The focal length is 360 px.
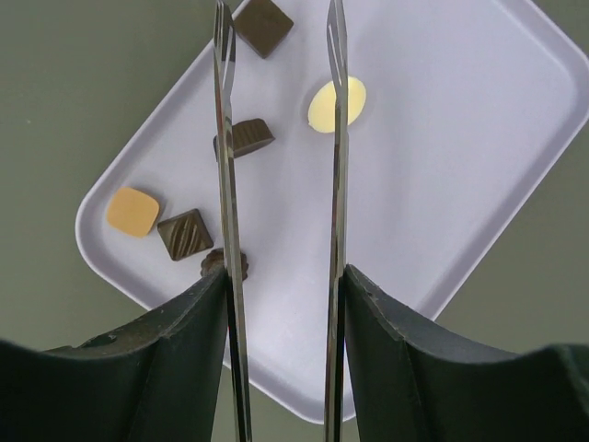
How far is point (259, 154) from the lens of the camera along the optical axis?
0.230m

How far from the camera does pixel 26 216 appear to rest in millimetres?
218

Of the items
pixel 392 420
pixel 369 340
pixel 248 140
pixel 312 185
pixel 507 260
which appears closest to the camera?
pixel 392 420

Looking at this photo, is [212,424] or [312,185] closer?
[212,424]

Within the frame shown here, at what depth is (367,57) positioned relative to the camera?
235mm

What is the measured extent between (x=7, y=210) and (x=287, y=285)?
0.585 ft

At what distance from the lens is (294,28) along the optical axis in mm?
227

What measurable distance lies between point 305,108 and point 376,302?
16.2cm

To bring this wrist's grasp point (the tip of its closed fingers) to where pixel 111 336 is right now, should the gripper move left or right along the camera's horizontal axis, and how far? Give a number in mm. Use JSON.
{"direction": "left", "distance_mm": 36}

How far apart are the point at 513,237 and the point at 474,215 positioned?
0.036 meters

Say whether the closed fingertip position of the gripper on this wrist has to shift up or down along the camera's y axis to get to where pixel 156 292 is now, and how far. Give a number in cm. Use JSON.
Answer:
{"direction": "down", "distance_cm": 2.3}

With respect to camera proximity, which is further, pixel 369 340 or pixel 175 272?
pixel 175 272

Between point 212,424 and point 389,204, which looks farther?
point 389,204

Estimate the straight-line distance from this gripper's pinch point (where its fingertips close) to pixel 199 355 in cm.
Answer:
6.1

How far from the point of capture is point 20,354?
3.7cm

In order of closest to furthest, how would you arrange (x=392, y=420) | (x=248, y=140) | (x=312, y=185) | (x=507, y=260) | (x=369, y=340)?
(x=392, y=420), (x=369, y=340), (x=248, y=140), (x=312, y=185), (x=507, y=260)

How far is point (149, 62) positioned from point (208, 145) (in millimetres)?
63

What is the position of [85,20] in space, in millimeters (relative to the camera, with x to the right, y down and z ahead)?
(-127, -123, 215)

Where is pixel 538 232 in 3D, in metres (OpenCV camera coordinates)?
(0.179, 0.006, 0.261)

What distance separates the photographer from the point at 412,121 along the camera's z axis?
0.791 ft

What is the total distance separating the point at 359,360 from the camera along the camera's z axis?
0.352 feet

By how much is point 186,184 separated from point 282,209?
62mm

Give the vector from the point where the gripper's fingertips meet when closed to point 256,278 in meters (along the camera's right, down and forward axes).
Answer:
(-0.021, 0.015, 0.087)

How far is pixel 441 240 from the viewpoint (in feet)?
0.819

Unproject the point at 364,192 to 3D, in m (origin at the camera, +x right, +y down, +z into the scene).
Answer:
(0.047, -0.021, 0.241)

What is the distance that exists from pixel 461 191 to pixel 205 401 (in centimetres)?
21.7

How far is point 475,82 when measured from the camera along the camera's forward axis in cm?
24.4
